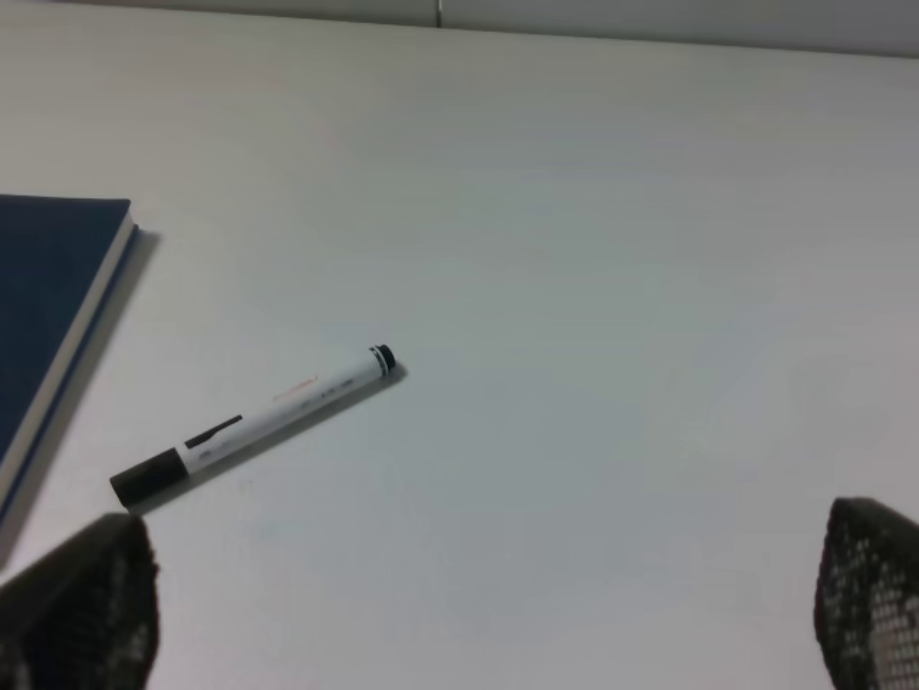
Question: Tapping the navy notebook on its left edge sends it which way, away from the centre or toward the centre of the image? Format: JSON
Answer: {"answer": "toward the centre"}

Question: If the next step is backing off from the navy notebook, which way, right or left in the camera image, should the gripper head? Format: JSON
Answer: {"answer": "right"}

